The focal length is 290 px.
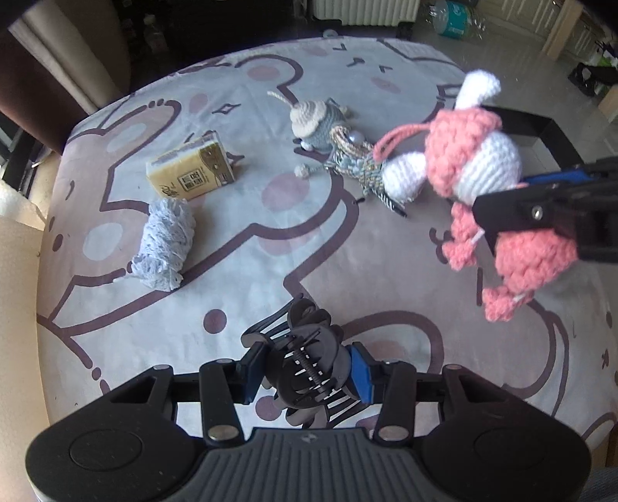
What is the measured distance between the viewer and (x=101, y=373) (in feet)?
0.712

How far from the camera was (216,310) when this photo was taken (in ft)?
0.758

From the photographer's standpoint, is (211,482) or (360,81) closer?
(211,482)

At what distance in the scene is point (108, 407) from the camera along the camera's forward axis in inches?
2.35

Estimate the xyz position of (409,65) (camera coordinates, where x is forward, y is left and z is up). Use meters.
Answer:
(0.347, -0.164, 0.351)

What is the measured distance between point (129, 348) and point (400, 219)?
277 millimetres

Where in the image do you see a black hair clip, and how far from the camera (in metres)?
[305,367], 0.140 metres

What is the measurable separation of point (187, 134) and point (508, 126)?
1.312 ft

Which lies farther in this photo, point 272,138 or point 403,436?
point 272,138

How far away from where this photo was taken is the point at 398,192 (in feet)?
0.520

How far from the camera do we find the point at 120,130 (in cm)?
31.2

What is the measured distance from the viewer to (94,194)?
0.281 m

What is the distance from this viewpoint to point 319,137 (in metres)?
0.254

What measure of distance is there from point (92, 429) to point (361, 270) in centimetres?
21.8

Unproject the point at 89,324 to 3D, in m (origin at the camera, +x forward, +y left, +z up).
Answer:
(0.232, 0.224, -0.043)

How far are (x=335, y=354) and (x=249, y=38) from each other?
0.800 metres

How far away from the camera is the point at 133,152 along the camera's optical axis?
0.970ft

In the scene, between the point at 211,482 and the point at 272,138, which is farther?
the point at 272,138
